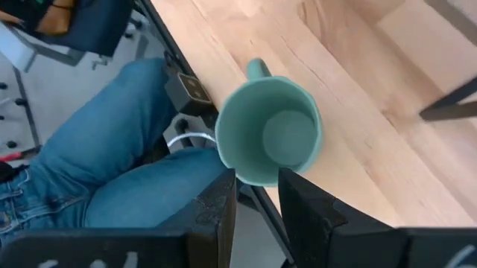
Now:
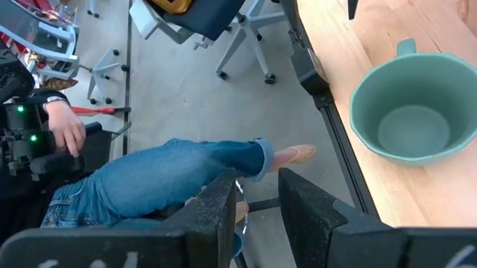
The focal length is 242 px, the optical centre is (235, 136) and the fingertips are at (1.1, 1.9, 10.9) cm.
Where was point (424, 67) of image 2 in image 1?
[270, 87]
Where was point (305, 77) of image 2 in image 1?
[182, 105]
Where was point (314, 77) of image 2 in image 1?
[190, 103]
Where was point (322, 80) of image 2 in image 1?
[200, 103]
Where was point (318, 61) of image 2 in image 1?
[195, 82]
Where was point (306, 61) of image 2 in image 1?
[179, 88]
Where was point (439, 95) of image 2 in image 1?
[296, 102]
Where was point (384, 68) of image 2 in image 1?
[237, 96]
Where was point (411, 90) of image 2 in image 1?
[274, 102]
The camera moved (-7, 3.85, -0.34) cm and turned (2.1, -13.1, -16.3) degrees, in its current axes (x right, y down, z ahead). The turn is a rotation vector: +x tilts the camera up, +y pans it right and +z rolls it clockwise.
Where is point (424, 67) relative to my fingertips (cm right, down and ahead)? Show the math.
Same point in image 1: (270, 87)
Lens distortion: small
Without the rotation = (270, 87) rotated by (-2.1, 13.1, 16.3) degrees = (341, 114)
Parallax in x = 341 - 424 = -83 px
Pixels from centre = 341 - 235 = 106 px
Depth = (focal length * move right - pixels from centre * move ahead) / parallax = (242 * (-7) - 106 * (-0.34)) / (-83) = (-1694 - (-36.04)) / (-83) = -1657.96 / (-83) = 20.0 cm
Right of the camera ~ 15.9 cm
Down from the camera ~ -5.8 cm
From the fingertips = (right, down, depth) - fingertips = (15.9, -5.8, 20.0) - (1.1, 1.9, 10.9) = (14.8, -7.7, 9.1) cm
Between the fingers? no
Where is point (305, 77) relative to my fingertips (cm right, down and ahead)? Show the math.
Same point in image 1: (182, 105)
Lens distortion: small
Without the rotation = (182, 105) rotated by (-2.1, 13.1, 16.3) degrees = (247, 109)
Parallax in x = 247 - 305 = -58 px
Pixels from centre = 247 - 235 = 12 px
Depth = (focal length * move right - pixels from centre * move ahead) / parallax = (242 * (-7) - 12 * (-0.34)) / (-58) = (-1694 - (-4.08)) / (-58) = -1689.92 / (-58) = 29.1 cm
Right of the camera = (x - centre x) * depth / focal length = (305 - 235) * 29.1 / 242 = 8.4 cm
Down from the camera = (y - centre y) * depth / focal length = (77 - 136) * 29.1 / 242 = -7.1 cm
From the fingertips = (right, down, depth) - fingertips = (8.4, -7.1, 29.1) - (1.1, 1.9, 10.9) = (7.3, -9.0, 18.2) cm
Between the fingers? no
